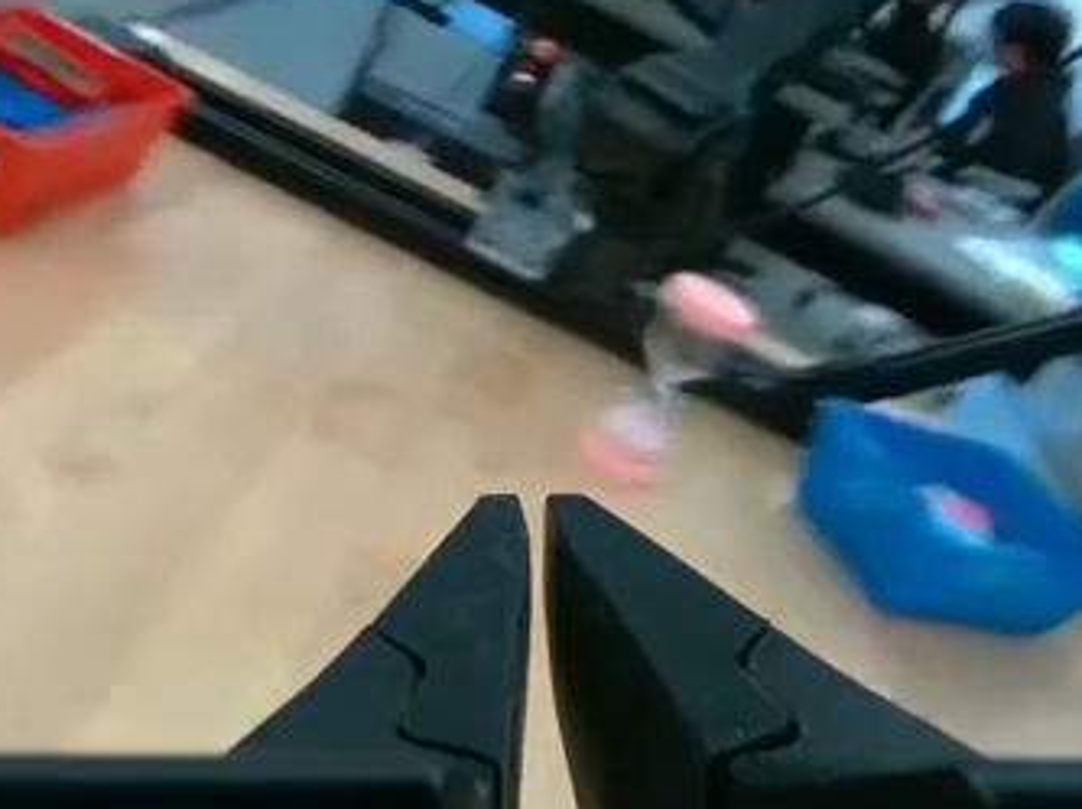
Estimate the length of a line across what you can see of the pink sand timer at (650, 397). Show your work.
Physical span ≈ 10.6 cm
Opposite edges: (601, 471), (723, 287)
Apparent span = √((723 − 601)² + (471 − 287)²) = 221 px
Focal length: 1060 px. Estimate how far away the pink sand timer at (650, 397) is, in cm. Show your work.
Depth = focal length × physical span ÷ apparent span = 1060 × 10.6 ÷ 221 = 50.8 cm
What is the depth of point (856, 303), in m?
0.974
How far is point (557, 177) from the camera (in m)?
0.753
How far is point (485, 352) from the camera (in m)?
0.573
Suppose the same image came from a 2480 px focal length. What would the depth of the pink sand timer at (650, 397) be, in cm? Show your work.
Depth = focal length × physical span ÷ apparent span = 2480 × 10.6 ÷ 221 = 119.0 cm
